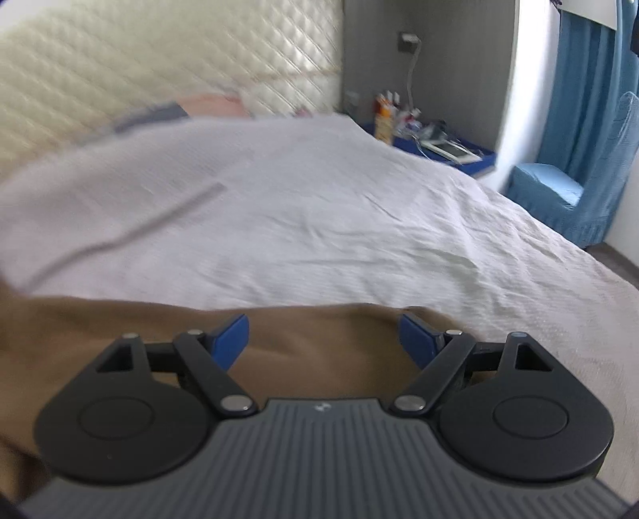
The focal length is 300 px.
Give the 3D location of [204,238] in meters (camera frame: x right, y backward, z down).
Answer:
(-0.167, -0.390, -0.018)

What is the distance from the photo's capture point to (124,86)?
0.51 metres

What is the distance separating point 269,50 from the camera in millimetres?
671

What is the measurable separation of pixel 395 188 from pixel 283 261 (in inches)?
8.81

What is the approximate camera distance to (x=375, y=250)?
35.9 centimetres

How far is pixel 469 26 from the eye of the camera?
2.359 feet

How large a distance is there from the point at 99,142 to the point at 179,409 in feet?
1.71

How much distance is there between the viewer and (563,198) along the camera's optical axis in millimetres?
919

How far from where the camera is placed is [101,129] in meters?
0.51

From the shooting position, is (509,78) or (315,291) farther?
(509,78)

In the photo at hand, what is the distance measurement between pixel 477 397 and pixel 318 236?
331 millimetres

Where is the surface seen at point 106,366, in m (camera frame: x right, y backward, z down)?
(-0.064, -0.064, 0.034)

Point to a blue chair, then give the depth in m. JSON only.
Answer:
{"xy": [547, 188], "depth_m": 0.963}

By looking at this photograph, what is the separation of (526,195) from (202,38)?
1311 millimetres

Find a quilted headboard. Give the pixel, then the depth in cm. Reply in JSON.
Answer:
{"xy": [160, 52], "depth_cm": 51.7}

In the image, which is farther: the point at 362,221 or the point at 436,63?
the point at 436,63

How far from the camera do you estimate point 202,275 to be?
33.2cm

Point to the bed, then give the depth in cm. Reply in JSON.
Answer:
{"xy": [360, 208], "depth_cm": 42.0}

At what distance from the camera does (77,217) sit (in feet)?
1.10

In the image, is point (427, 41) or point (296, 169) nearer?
point (296, 169)
